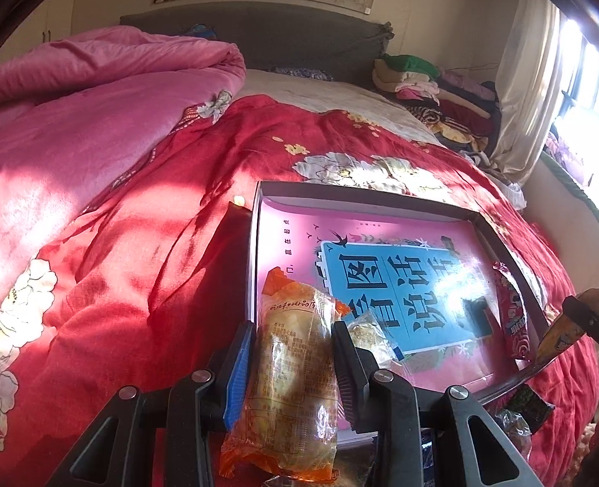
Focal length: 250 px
Using depth, how far is point [455, 375] from point [264, 239]? Measure in cm. Answer in JSON.

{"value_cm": 20.0}

If I'm looking through this camera, how far away is point [390, 96]? Measure in cm. Answer in JSON.

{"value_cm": 141.3}

Now find how far point [390, 96] is from point [228, 293]. Measure in cm. Answer in JSON.

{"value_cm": 173.8}

Tell me the distance between the camera and point [455, 375]. Measure in cm. Answer in JSON.

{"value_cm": 15.3}

Distance from camera: which is greater, point [264, 239] or point [228, 293]? Answer in JSON.

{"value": "point [264, 239]"}

Of point [442, 219] and point [202, 55], which has the smaller depth? Answer in JSON.

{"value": "point [442, 219]"}

How far is point [160, 281] from me, looking through this camera? Measure in cm. Answer in JSON.

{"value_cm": 17.5}

